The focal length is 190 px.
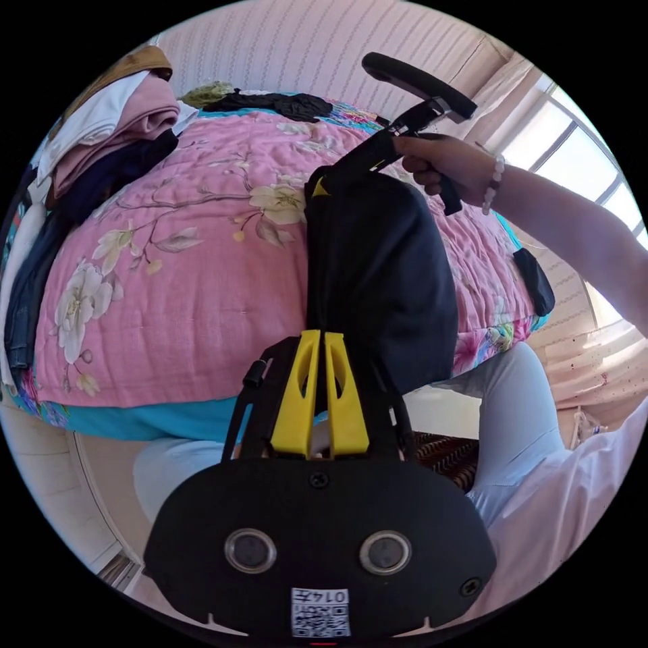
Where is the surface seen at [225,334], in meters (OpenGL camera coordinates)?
(-0.089, -0.003, -0.155)

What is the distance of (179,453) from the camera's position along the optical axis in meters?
0.141

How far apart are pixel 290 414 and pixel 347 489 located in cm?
3.6

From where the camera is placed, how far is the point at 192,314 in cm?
14.7

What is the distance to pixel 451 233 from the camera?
331 millimetres

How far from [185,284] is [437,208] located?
0.530 metres

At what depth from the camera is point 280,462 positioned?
0.050 metres

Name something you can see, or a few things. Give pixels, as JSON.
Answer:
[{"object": "black long sleeve", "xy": [381, 283]}]

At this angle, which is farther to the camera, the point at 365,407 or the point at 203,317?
the point at 203,317

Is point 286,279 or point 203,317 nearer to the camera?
point 203,317

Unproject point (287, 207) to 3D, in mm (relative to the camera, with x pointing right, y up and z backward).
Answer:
(-49, 157, -211)

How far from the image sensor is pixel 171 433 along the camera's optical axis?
0.468 ft

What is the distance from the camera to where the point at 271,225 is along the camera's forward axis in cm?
19.8

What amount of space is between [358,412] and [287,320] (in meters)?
0.121

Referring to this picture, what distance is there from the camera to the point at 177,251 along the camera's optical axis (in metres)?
0.154

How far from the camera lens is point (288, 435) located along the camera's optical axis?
63 mm

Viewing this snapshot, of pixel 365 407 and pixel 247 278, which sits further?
pixel 247 278

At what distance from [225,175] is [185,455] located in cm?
36.1
